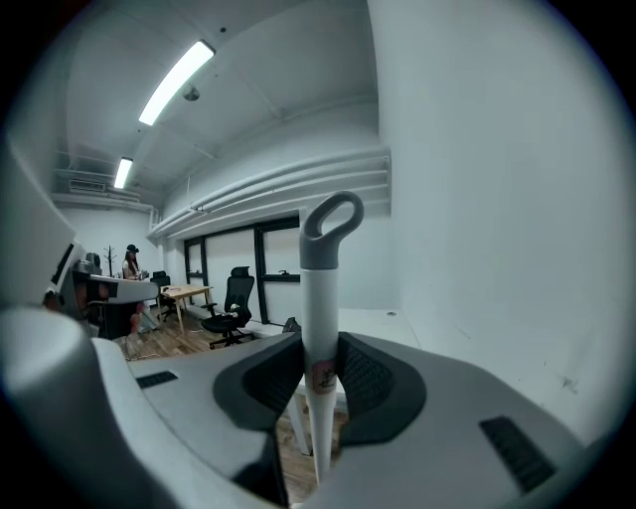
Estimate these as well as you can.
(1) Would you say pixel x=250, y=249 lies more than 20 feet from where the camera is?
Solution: Nope.
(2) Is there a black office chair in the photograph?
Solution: Yes, there is a black office chair.
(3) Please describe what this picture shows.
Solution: A gripper with dark jaws holds an upright white object with a grey looped top in a white-walled room containing office chairs, a wooden table and a person in the background.
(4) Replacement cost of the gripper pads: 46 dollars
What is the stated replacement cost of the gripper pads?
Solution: The stated replacement cost is 46 dollars.
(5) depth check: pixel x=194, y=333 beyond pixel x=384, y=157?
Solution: Yep.
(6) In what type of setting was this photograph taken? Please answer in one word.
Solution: Office
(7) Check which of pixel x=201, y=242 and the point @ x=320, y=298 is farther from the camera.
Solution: Pixel x=201, y=242.
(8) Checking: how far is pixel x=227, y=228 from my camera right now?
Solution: Approximately 8.2 feet.
